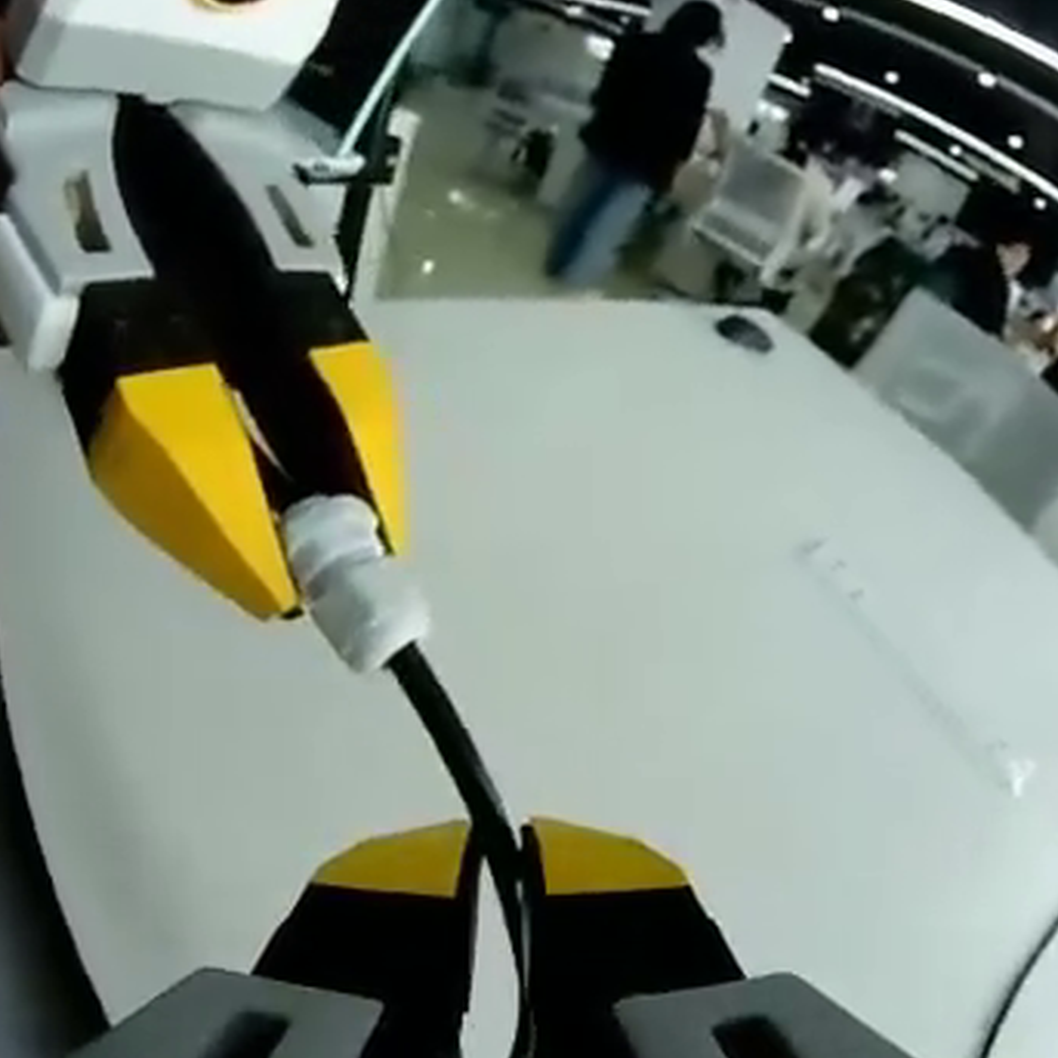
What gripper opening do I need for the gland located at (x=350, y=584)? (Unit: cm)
1.8cm

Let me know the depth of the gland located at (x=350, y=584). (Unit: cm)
10.7cm

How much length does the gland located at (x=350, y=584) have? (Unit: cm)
3.0cm

